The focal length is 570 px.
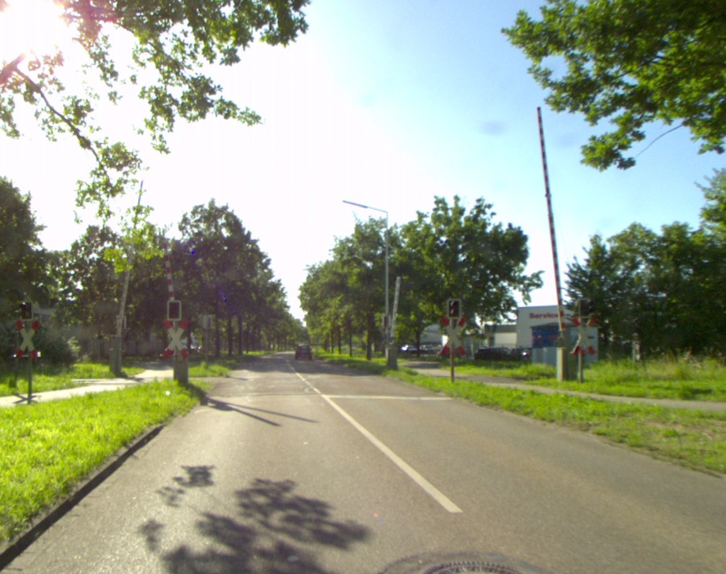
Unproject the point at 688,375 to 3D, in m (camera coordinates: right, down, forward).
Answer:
(10.98, 3.20, 22.33)

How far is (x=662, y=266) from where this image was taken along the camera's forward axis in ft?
124

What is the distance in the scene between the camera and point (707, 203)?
32.6 ft

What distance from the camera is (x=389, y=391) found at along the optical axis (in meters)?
17.9

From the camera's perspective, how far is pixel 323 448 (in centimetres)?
831

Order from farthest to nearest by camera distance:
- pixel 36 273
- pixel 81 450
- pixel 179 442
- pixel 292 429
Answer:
pixel 36 273 > pixel 292 429 > pixel 179 442 > pixel 81 450

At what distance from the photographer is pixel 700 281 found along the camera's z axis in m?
38.8

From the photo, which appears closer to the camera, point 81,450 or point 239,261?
point 81,450

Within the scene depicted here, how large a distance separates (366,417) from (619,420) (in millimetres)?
4776

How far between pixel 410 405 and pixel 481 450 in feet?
18.4

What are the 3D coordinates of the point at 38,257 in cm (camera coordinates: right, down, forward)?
(-2242, -217, 3645)

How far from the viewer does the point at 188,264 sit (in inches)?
1831

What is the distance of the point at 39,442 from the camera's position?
735 centimetres

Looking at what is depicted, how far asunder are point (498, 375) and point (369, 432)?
1775cm

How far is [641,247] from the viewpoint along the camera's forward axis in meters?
42.5

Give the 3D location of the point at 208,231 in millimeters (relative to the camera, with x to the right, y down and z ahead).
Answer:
(-14104, -4972, 50127)

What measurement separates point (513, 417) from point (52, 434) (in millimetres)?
9134

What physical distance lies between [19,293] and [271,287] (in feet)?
102

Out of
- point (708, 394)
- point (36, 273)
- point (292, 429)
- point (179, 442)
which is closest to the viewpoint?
point (179, 442)

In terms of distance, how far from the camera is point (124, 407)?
12.3 metres

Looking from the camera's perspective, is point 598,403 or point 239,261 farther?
point 239,261

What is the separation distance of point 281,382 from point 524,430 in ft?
39.0

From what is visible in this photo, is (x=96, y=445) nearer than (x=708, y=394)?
Yes
